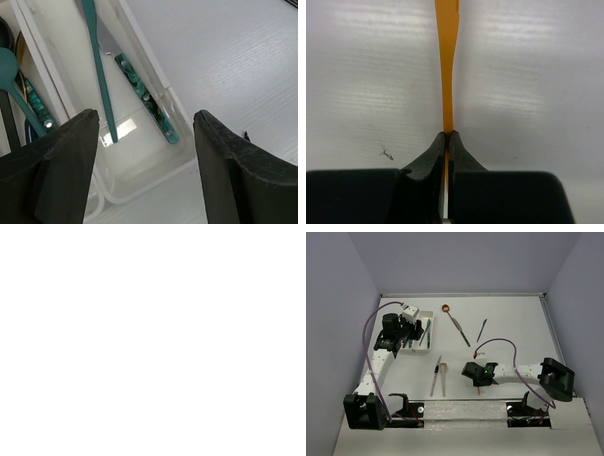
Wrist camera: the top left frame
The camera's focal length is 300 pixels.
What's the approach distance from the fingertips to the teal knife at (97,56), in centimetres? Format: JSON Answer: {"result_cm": 15.2}
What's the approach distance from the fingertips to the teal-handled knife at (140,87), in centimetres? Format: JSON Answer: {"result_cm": 12.0}
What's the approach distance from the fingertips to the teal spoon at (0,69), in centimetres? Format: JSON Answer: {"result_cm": 11.6}
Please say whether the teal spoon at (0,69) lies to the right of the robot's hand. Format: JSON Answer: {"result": false}
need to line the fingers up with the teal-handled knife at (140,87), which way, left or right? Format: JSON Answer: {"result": "left"}
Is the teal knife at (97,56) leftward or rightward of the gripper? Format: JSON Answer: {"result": "left"}
